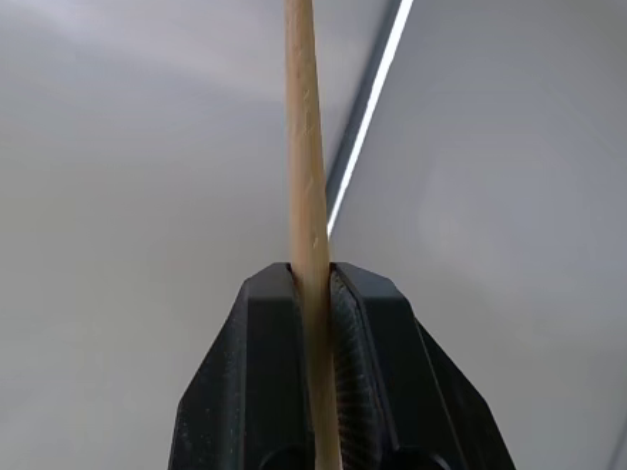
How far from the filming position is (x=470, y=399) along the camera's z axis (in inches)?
2.71

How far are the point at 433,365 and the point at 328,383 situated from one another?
2.4 cm

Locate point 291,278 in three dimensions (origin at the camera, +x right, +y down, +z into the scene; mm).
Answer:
(-4, 7, 92)

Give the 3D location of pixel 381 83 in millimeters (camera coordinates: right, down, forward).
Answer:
(100, -229, 867)

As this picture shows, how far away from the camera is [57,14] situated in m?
0.595

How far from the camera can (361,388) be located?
2.78 inches

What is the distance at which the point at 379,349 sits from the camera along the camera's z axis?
71 mm

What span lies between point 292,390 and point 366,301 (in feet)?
0.064

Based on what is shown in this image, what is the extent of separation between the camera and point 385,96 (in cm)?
87.3

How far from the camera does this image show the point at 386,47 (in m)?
0.854

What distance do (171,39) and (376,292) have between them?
66.6 cm

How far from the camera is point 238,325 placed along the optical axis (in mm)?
76

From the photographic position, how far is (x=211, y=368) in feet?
0.229

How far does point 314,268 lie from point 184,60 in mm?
658

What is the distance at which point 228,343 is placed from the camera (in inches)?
2.87

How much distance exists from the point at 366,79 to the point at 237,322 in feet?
2.677

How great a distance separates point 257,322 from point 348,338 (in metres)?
0.013

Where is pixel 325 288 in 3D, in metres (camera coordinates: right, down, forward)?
(0.002, 0.009, 0.094)
